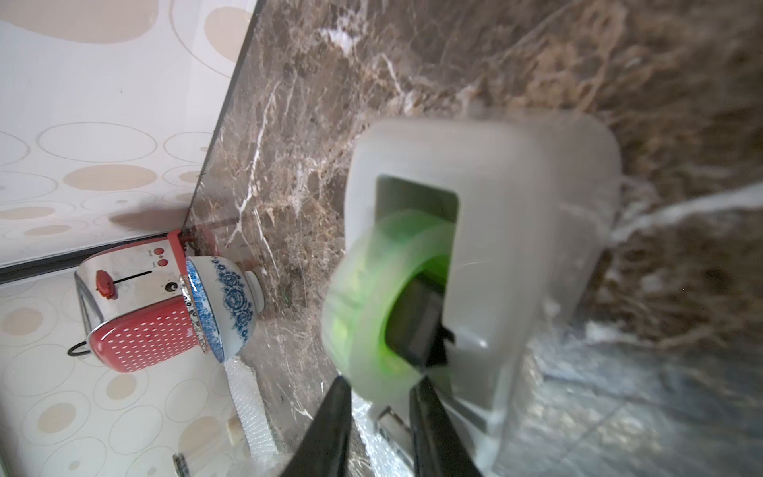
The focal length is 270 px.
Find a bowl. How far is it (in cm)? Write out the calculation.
Position in the image: (226, 292)
Edge pixels: (216, 256), (242, 346)
Apparent size = √((242 - 216)² + (346 - 256)²) = 94 px
Physical size ≈ 9.4 cm
Distance = focal length · physical size / apparent size = 270 · 9.4 / 94 = 27.0 cm
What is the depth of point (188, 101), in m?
0.30
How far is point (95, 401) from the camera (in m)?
0.66
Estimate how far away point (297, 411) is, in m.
0.33
